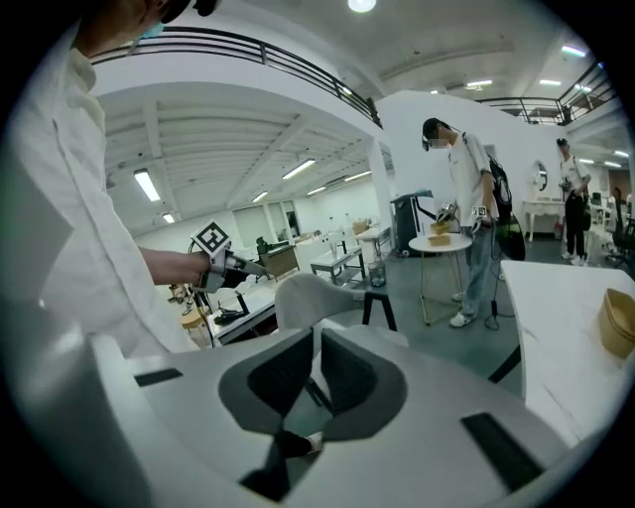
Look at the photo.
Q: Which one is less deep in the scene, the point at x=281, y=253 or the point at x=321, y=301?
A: The point at x=321, y=301.
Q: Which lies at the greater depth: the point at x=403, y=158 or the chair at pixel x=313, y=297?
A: The point at x=403, y=158.
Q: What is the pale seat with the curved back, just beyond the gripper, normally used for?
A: It is normally used for sitting on.
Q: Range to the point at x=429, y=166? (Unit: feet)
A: 8.3 feet.
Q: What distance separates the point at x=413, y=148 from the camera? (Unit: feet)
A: 8.5 feet.
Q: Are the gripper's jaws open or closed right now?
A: Partly open, with a narrow gap
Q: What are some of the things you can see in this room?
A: People, tables, chairs, ceiling lights, railings
